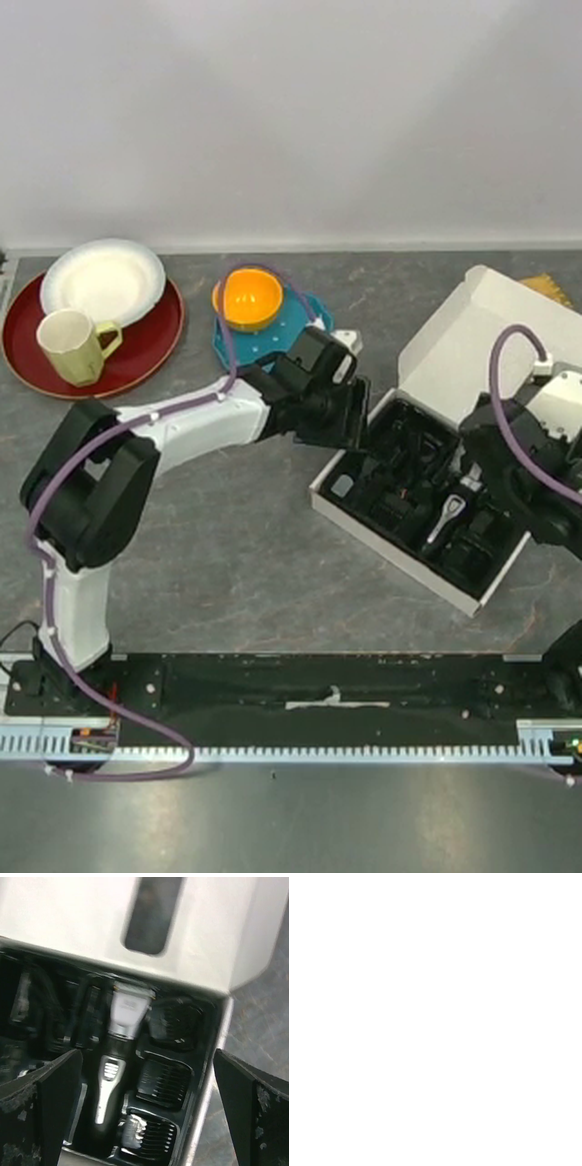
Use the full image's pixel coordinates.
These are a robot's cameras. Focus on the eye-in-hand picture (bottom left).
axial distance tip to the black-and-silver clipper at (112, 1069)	40 mm
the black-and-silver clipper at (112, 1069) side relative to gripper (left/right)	Left
